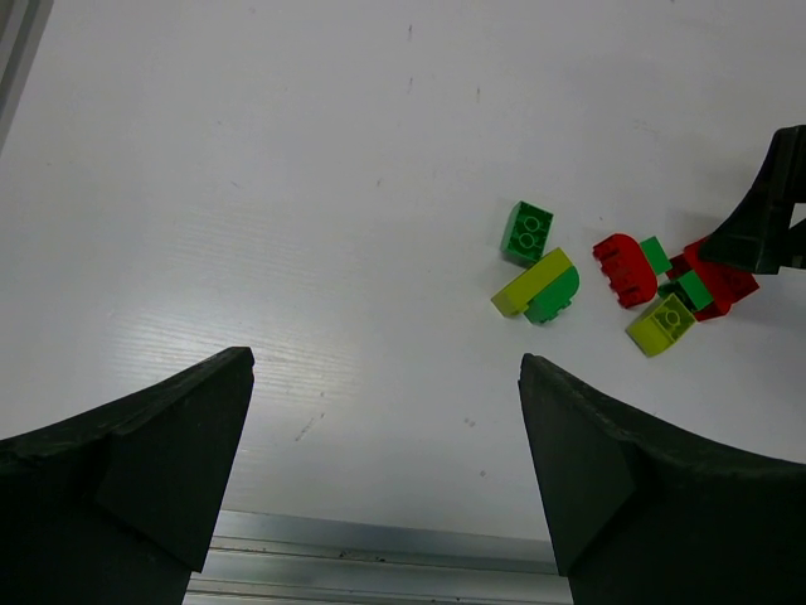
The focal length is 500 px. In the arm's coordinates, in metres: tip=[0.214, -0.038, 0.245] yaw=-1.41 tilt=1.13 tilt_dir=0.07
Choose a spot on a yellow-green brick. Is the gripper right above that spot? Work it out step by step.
Yellow-green brick: pixel (510, 301)
Going straight down, the gripper lands at: (337, 402)
Gap right in the picture ≈ 0.130 m
Gap up in the picture ≈ 0.079 m
Picture right, in the arm's axes = (cos(yaw), sin(yaw)) = (cos(-1.41), sin(-1.41)) = (0.160, -0.987)
Picture up, in the arm's axes = (-sin(yaw), cos(yaw)) = (0.987, 0.160)
Move = gap right × picture right + gap up × picture up = 0.130 × (0.160, -0.987) + 0.079 × (0.987, 0.160) = (0.099, -0.116) m
Goal = tip + move = (0.214, -0.038) + (0.099, -0.116) = (0.313, -0.154) m
Length of the move = √(0.099² + (-0.116)²) = 0.153 m
Lined up (within 0.02 m)? 0.153 ≥ 0.02, so no
